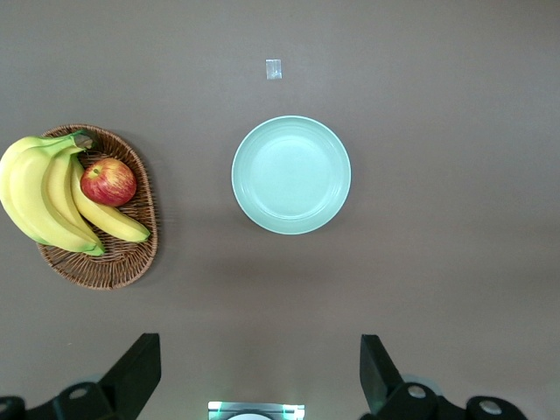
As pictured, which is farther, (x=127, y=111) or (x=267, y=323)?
(x=267, y=323)

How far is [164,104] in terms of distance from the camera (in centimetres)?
55.6

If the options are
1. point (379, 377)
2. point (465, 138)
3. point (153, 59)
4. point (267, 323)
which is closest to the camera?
point (379, 377)

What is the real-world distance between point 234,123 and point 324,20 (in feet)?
0.707

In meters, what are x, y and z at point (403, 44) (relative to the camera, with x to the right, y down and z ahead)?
(0.196, -0.274, 0.544)

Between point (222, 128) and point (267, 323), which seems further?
point (267, 323)

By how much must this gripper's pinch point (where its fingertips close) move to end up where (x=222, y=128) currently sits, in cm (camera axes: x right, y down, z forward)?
(-9.0, -20.5, 40.2)

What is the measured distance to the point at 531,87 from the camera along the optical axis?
565 mm

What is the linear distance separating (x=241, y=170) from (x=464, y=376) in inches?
24.03

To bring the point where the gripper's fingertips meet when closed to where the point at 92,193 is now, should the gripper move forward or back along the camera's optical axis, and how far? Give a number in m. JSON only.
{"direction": "forward", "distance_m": 0.350}

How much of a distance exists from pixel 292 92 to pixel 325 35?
10.2 cm

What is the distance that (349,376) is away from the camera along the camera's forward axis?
68.1 cm

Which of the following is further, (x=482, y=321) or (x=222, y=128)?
(x=482, y=321)

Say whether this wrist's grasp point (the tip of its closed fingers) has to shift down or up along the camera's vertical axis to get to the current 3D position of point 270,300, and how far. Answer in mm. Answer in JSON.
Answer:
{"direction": "down", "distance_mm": 101}

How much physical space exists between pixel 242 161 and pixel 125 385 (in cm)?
47.0

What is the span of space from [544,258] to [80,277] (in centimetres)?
85.2

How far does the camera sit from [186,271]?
62.1 centimetres

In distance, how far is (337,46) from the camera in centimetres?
54.2

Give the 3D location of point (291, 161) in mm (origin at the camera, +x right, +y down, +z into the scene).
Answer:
(15, -89, 576)

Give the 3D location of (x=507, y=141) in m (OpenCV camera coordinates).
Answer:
(0.390, -0.126, 0.584)

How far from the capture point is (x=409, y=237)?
0.618 meters

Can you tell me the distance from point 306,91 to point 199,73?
0.176 m

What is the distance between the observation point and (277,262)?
0.621 meters

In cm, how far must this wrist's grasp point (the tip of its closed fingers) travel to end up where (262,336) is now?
52.2

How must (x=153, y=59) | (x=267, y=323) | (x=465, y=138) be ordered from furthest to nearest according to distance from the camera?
(x=267, y=323), (x=465, y=138), (x=153, y=59)

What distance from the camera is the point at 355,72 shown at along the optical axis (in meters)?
0.552

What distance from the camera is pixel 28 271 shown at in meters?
0.615
